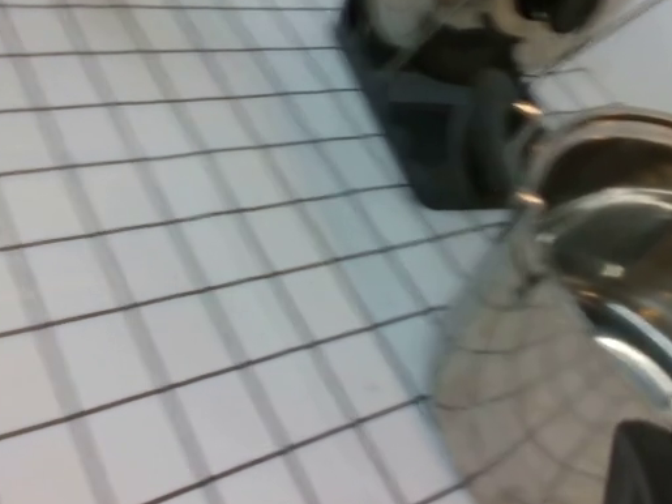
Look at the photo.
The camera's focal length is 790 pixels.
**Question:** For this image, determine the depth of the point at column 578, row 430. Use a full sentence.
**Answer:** The range from the camera to the point at column 578, row 430 is 0.314 meters.

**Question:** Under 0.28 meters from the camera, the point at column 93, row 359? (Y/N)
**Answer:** N

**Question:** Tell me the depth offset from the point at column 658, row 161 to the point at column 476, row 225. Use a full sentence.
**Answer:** The depth of the point at column 476, row 225 exceeds that of the point at column 658, row 161 by 0.106 meters.

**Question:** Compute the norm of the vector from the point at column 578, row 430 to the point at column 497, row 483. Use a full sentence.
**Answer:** Taking depth into account, the point at column 578, row 430 and the point at column 497, row 483 are 0.071 meters apart.

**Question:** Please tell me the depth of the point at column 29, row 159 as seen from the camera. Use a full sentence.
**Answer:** From where the picture was taken, the point at column 29, row 159 is about 0.446 meters away.

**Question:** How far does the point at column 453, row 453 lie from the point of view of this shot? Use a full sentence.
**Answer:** The distance between the lens and the point at column 453, row 453 is 0.401 meters.

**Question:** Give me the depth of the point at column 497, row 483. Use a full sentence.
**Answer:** The point at column 497, row 483 is at a depth of 0.370 meters.

